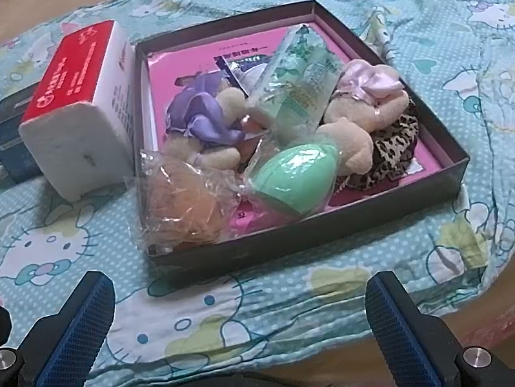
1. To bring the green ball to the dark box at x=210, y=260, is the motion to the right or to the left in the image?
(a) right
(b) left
(b)
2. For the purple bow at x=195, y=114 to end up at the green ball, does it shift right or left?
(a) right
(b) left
(a)
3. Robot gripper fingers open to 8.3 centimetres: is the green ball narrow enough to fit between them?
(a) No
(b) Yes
(b)
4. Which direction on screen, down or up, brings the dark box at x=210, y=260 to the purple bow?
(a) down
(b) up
(b)
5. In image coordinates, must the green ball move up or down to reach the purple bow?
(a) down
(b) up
(b)
